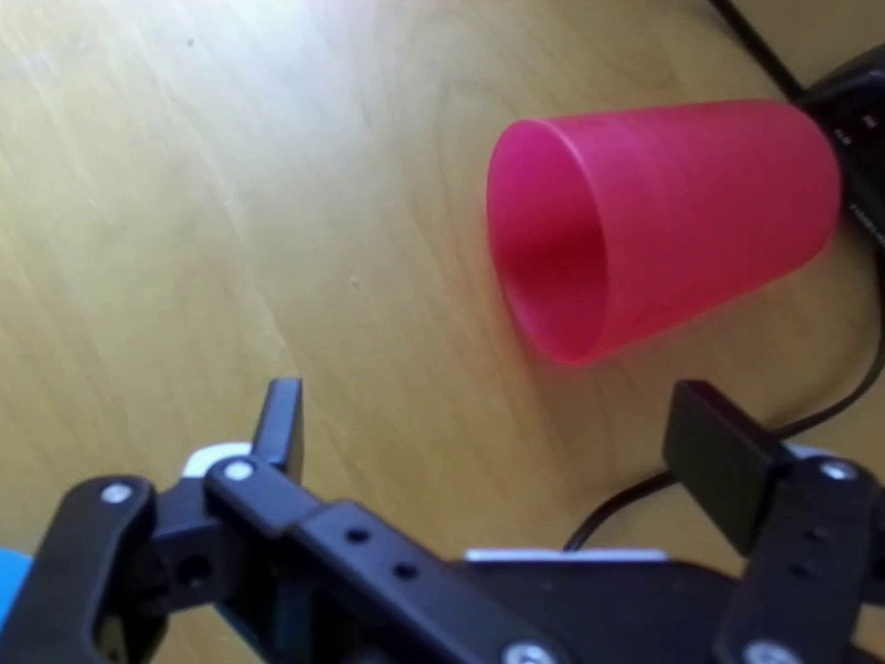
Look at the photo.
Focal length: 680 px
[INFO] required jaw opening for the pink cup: 6 centimetres
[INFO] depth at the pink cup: 18 centimetres
